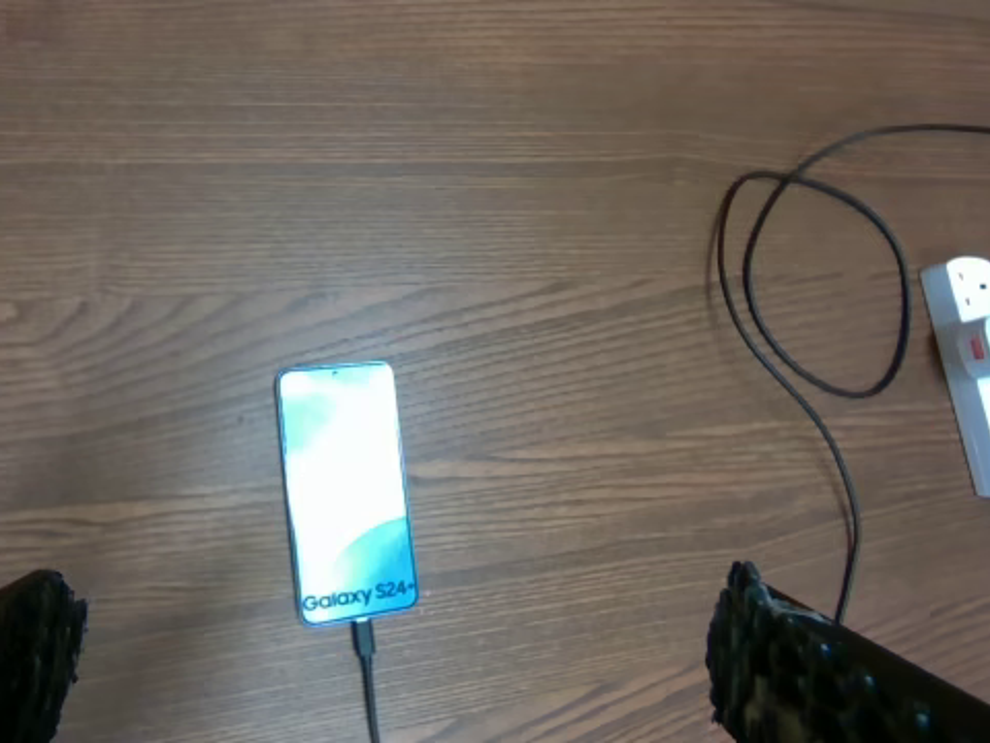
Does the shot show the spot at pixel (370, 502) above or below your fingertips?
above

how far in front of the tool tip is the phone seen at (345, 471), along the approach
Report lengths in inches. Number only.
11.1

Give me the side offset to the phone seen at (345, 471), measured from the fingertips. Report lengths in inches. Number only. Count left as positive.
1.5

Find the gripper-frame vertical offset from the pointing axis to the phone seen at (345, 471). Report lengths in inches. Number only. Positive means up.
-6.7

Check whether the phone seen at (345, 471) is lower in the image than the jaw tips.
no

